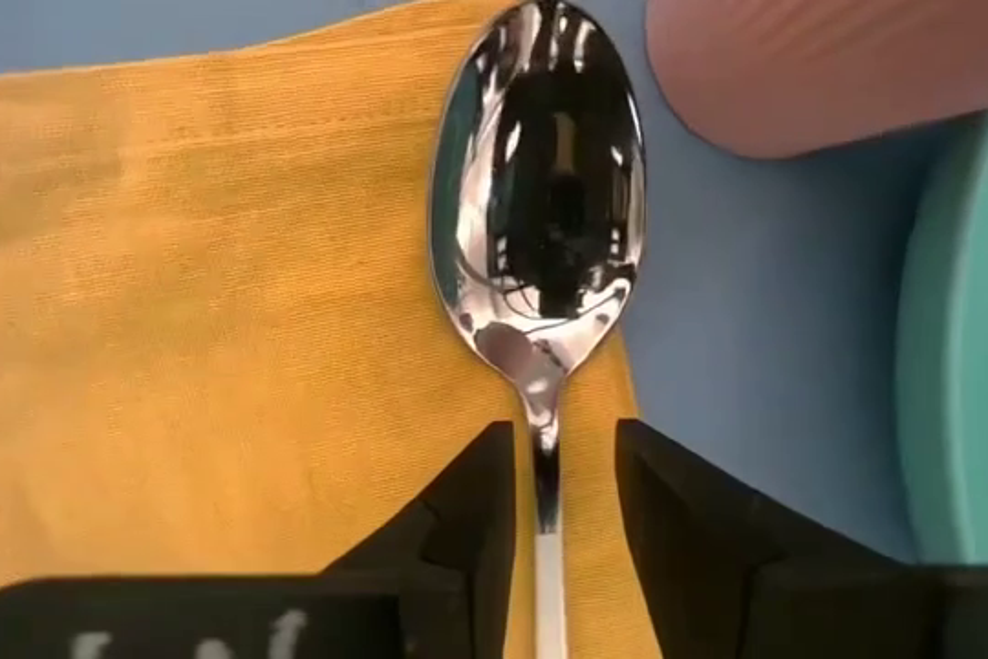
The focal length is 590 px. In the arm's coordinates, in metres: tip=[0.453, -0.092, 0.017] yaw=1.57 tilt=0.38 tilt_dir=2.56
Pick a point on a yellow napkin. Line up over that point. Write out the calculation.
Yellow napkin: pixel (193, 312)
Where the gripper would land: (552, 435)
Offset right in the image ≈ -0.066 m
Offset up in the image ≈ 0.024 m
Image right, in the arm's axes = (cos(yaw), sin(yaw)) = (cos(1.57), sin(1.57)) = (0.001, 1.000)
Image up, in the arm's axes = (-sin(yaw), cos(yaw)) = (-1.000, 0.001)
Move = offset right * image right + offset up * image up = -0.066 * (0.001, 1.000) + 0.024 * (-1.000, 0.001) = (-0.024, -0.066) m
Goal = tip + move = (0.453, -0.092) + (-0.024, -0.066) = (0.429, -0.158) m
Distance to move = sqrt((-0.024)^2 + (-0.066)^2) = 0.070 m
Lined up before the move (within 0.02 m)? 0.070 >= 0.02, so no
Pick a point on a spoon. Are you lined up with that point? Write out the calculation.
Spoon: pixel (542, 183)
Where the gripper would land: (552, 435)
Offset right in the image ≈ -0.004 m
Offset up in the image ≈ 0.046 m
Image right, in the arm's axes = (cos(yaw), sin(yaw)) = (cos(1.57), sin(1.57)) = (0.001, 1.000)
Image up, in the arm's axes = (-sin(yaw), cos(yaw)) = (-1.000, 0.001)
Move = offset right * image right + offset up * image up = -0.004 * (0.001, 1.000) + 0.046 * (-1.000, 0.001) = (-0.046, -0.004) m
Goal = tip + move = (0.453, -0.092) + (-0.046, -0.004) = (0.407, -0.096) m
Distance to move = sqrt((-0.046)^2 + (-0.004)^2) = 0.046 m
Lined up (within 0.02 m)? 0.046 >= 0.02, so no
